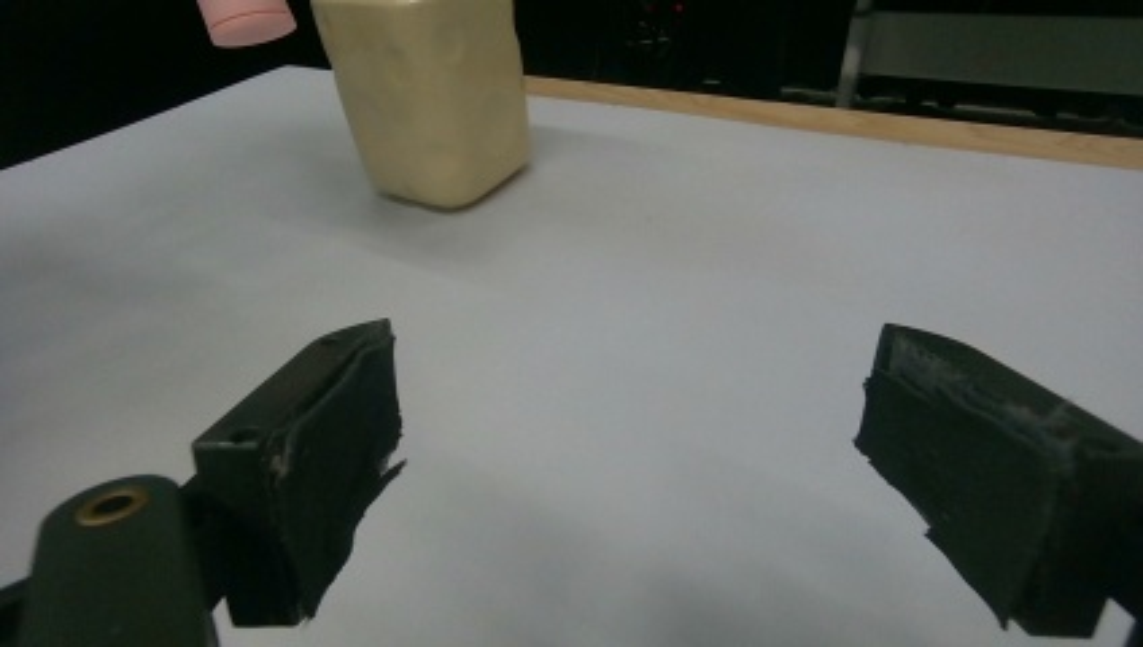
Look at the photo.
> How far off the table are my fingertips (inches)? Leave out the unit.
3.3
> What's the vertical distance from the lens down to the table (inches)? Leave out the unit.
6.3
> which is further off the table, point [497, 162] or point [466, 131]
point [466, 131]
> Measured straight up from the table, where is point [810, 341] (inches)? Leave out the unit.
0.0
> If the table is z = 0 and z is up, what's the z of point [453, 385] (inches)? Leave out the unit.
0.0
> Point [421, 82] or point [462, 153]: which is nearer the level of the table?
point [462, 153]
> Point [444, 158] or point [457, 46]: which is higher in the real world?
point [457, 46]
